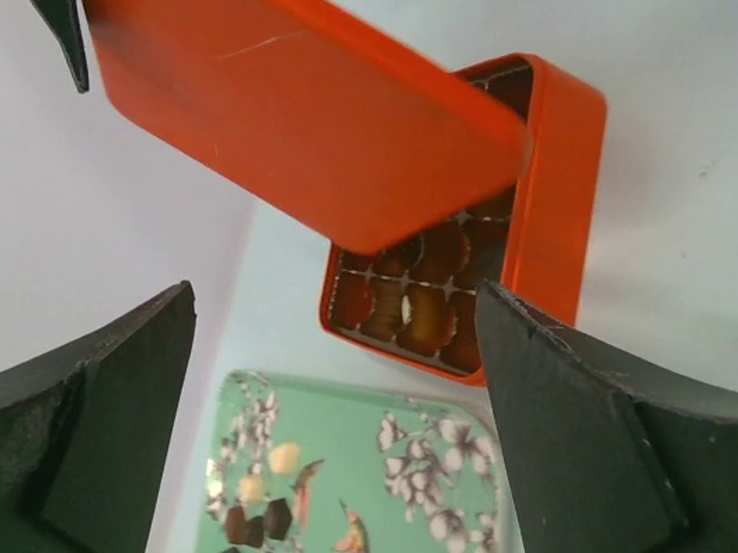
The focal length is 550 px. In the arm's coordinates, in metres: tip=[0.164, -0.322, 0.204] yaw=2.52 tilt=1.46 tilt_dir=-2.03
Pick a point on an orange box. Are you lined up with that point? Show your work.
Orange box: pixel (373, 143)
Spot straight below the gripper: (693, 380)
Error right in the image: about -0.029 m
Error up in the image: about 0.087 m
Image right, in the arm's axes = (cos(yaw), sin(yaw)) = (cos(2.52), sin(2.52)) = (-0.813, 0.582)
Image up, in the arm's axes = (-sin(yaw), cos(yaw)) = (-0.582, -0.813)
Move = error right * image right + error up * image up = -0.029 * (-0.813, 0.582) + 0.087 * (-0.582, -0.813) = (-0.027, -0.088) m
Goal = tip + move = (0.164, -0.322) + (-0.027, -0.088) = (0.137, -0.410) m
Length of the move = sqrt((-0.027)^2 + (-0.088)^2) = 0.092 m
Lined up (within 0.02 m)? 0.092 >= 0.02, so no
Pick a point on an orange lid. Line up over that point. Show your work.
Orange lid: pixel (286, 94)
Spot straight below the gripper: (693, 380)
Error right in the image: about -0.035 m
Error up in the image: about 0.099 m
Image right, in the arm's axes = (cos(yaw), sin(yaw)) = (cos(2.52), sin(2.52)) = (-0.813, 0.582)
Image up, in the arm's axes = (-sin(yaw), cos(yaw)) = (-0.582, -0.813)
Move = error right * image right + error up * image up = -0.035 * (-0.813, 0.582) + 0.099 * (-0.582, -0.813) = (-0.029, -0.101) m
Goal = tip + move = (0.164, -0.322) + (-0.029, -0.101) = (0.135, -0.423) m
Length of the move = sqrt((-0.029)^2 + (-0.101)^2) = 0.105 m
Lined up before the move (within 0.02 m)? 0.105 >= 0.02, so no
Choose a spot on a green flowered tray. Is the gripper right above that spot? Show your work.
Green flowered tray: pixel (327, 473)
Spot straight below the gripper: (693, 380)
Error right in the image: about -0.306 m
Error up in the image: about -0.015 m
Image right, in the arm's axes = (cos(yaw), sin(yaw)) = (cos(2.52), sin(2.52)) = (-0.813, 0.582)
Image up, in the arm's axes = (-sin(yaw), cos(yaw)) = (-0.582, -0.813)
Move = error right * image right + error up * image up = -0.306 * (-0.813, 0.582) + (-0.015) * (-0.582, -0.813) = (0.258, -0.166) m
Goal = tip + move = (0.164, -0.322) + (0.258, -0.166) = (0.422, -0.488) m
Length of the move = sqrt(0.258^2 + (-0.166)^2) = 0.307 m
Lined up (within 0.02 m)? 0.307 >= 0.02, so no
